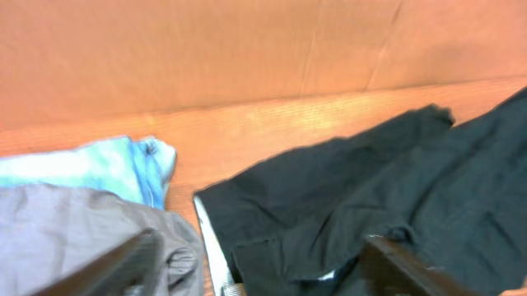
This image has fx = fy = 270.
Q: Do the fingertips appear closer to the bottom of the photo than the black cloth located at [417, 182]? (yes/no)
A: Yes
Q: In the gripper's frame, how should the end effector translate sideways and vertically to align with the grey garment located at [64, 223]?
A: 7.6 inches left and 4.2 inches down
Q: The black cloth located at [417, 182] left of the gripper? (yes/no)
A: No
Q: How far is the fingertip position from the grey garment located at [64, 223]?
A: 10.1 inches
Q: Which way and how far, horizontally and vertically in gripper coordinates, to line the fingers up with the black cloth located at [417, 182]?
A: 7.1 inches right and 4.0 inches down
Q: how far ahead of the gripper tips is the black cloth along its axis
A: 7.6 inches
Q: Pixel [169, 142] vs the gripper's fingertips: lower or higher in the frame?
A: Higher
